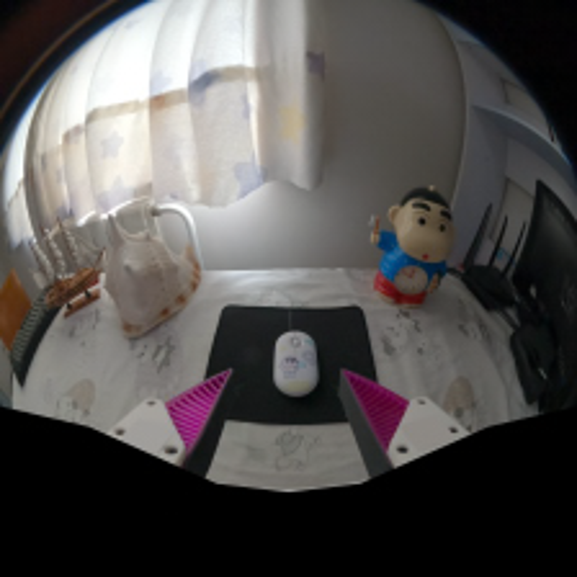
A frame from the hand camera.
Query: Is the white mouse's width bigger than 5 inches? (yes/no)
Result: no
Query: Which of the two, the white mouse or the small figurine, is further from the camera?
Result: the small figurine
